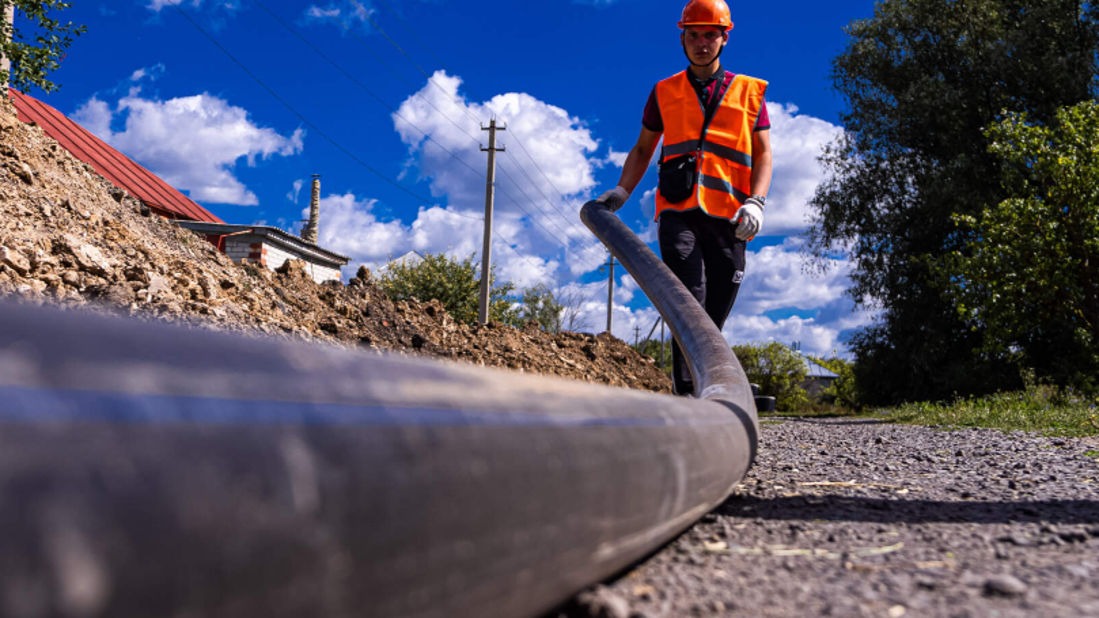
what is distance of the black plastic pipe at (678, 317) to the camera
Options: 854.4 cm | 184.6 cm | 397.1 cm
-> 397.1 cm
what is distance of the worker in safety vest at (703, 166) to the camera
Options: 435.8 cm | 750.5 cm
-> 435.8 cm
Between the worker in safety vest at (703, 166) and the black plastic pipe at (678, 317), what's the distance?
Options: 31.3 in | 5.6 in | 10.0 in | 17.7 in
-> 31.3 in
